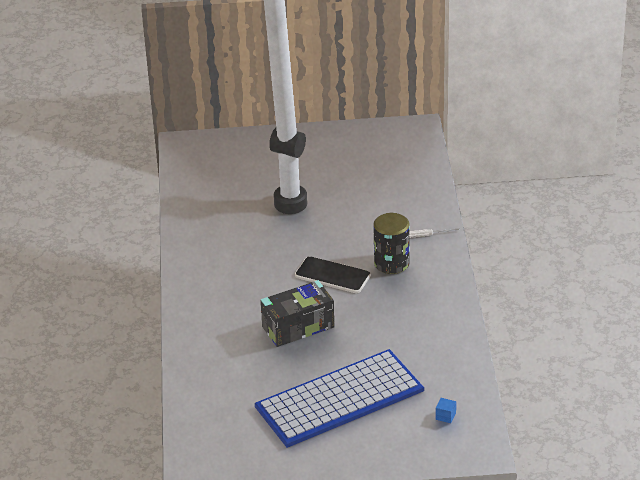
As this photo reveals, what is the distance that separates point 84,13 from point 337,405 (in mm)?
2755

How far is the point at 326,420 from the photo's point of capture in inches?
141.80

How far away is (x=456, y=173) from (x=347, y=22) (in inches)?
43.68

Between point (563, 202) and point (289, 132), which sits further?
point (563, 202)

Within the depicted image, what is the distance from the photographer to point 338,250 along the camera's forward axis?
4.03 m

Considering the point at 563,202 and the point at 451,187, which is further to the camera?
the point at 563,202

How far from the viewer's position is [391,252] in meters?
3.92

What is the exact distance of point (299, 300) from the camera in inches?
149.24

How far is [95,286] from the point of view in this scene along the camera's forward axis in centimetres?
499.6

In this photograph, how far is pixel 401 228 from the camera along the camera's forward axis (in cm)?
390.3

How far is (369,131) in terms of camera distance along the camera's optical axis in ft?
14.32

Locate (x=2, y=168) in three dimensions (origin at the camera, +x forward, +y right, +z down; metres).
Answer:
(5.421, -0.900, -0.203)

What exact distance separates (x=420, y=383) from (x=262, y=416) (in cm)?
31.2

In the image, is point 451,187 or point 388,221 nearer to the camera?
point 388,221

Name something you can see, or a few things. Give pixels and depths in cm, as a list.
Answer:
- keyboard (338, 397): 365.0 cm
- phone (333, 274): 395.4 cm

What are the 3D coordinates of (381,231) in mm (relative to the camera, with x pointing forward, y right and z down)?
(3900, 125, -17)

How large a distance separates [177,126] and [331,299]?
30.92 inches

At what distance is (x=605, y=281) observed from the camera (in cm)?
494.9
